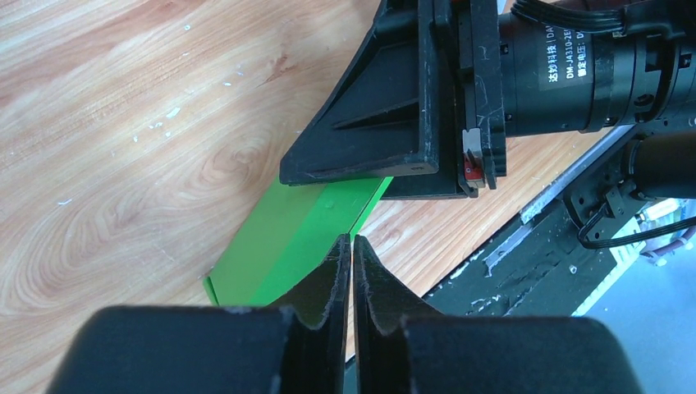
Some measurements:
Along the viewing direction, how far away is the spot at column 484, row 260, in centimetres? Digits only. 30.3
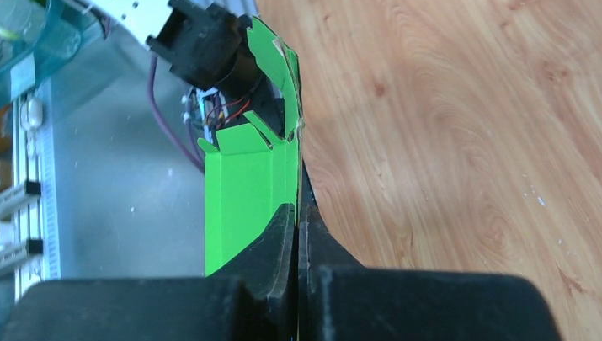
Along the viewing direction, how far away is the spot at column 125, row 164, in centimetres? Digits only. 57.3
